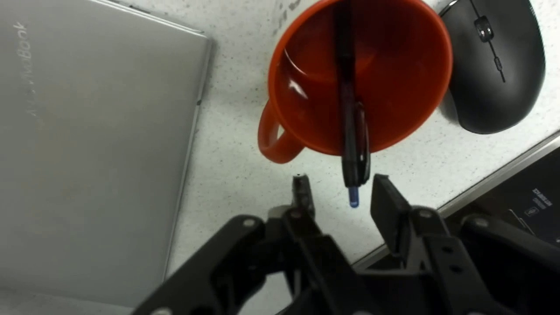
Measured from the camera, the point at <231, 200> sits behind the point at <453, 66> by 10.6 cm.
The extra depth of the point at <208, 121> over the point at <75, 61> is 5.0 cm.
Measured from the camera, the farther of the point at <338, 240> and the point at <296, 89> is the point at <338, 240>.
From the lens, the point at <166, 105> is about 24.3 cm away.
